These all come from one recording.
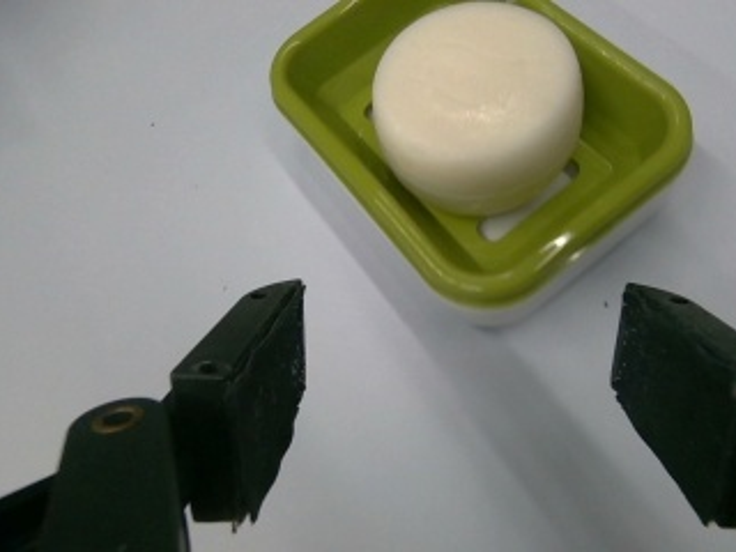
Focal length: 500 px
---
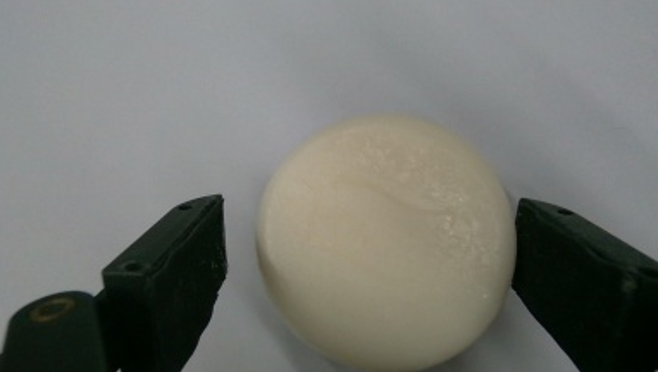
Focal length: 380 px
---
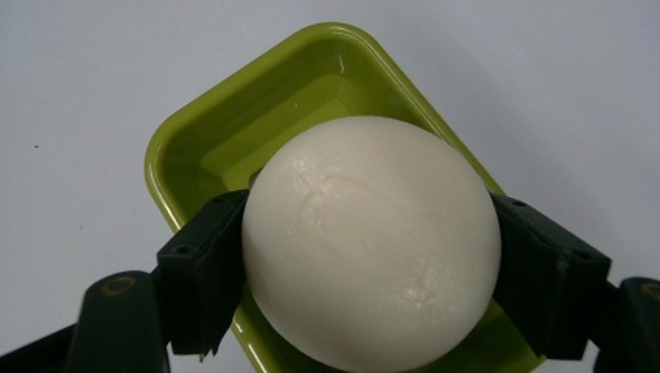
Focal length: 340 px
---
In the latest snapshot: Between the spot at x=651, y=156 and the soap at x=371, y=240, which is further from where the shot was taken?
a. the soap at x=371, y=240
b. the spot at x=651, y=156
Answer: b. the spot at x=651, y=156
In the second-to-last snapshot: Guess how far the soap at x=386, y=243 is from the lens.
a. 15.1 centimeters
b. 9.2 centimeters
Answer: b. 9.2 centimeters
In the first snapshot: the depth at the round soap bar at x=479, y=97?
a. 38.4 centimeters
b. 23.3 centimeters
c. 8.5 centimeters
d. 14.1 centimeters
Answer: d. 14.1 centimeters
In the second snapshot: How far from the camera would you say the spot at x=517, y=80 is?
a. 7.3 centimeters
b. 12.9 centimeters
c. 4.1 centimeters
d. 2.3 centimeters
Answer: b. 12.9 centimeters
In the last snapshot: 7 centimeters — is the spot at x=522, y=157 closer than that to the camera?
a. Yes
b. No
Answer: b. No
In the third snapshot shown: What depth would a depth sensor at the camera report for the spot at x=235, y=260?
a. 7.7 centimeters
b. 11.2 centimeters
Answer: a. 7.7 centimeters
